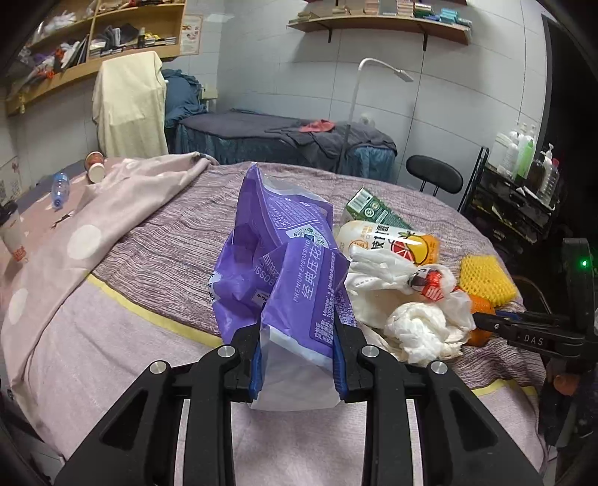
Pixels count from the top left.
Of the point at [355, 126] and the point at [332, 83], the one farther from the camera is the point at [332, 83].
The actual distance between the point at [429, 330] and the point at [321, 85] is close to 68.0 inches.
The depth gap between the point at [429, 330] and the farther point at [386, 304] is 1.9 inches.
Out of the point at [226, 366] and the point at [189, 119], the one further from the camera is the point at [189, 119].
The estimated depth of the point at [321, 85] from the camera is 52.6 inches.
